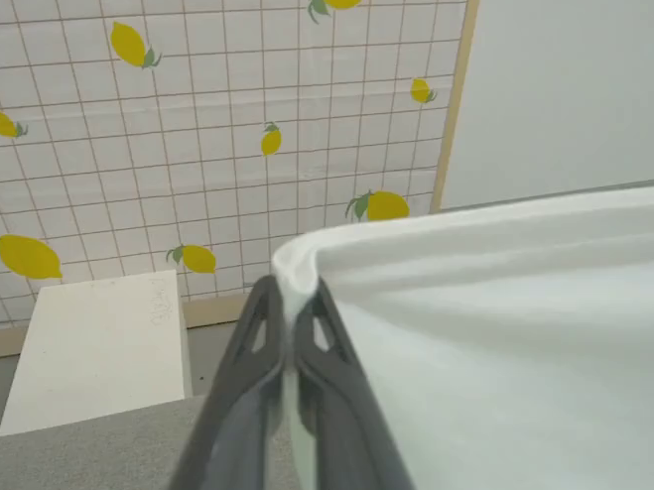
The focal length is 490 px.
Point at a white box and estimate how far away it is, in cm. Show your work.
Position in the image: (95, 352)
Opposite edges: (19, 362), (187, 334)
Size in the image = √((187 - 19)² + (362 - 334)²) = 170 px
Real size ≈ 23.6 cm
Depth = focal length · real size / size in the image = 490 · 23.6 / 170 = 68.0 cm
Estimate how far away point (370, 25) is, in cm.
67.8
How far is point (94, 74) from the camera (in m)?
0.640
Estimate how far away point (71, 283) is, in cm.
81.6
